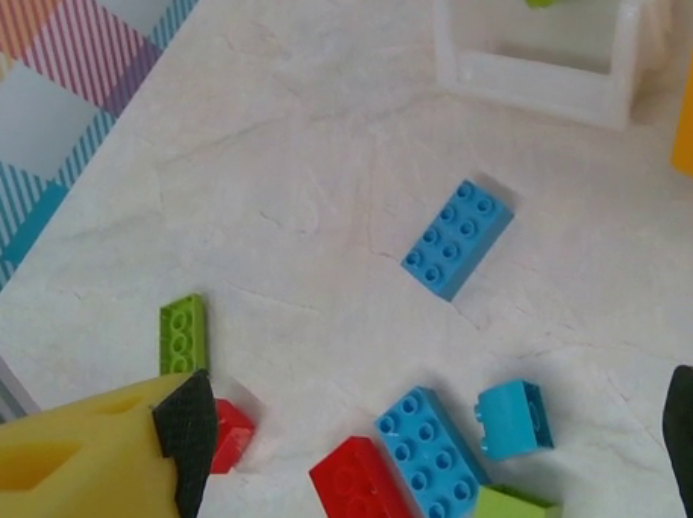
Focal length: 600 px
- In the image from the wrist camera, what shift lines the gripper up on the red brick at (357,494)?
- Left: 39 mm, down: 204 mm.
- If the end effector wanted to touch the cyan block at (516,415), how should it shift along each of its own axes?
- Right: 38 mm, down: 147 mm, forward: 130 mm.
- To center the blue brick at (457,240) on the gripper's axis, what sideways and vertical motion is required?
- Right: 13 mm, down: 108 mm.
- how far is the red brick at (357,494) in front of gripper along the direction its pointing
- 130 mm.
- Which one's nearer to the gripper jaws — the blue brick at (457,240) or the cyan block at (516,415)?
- The cyan block.
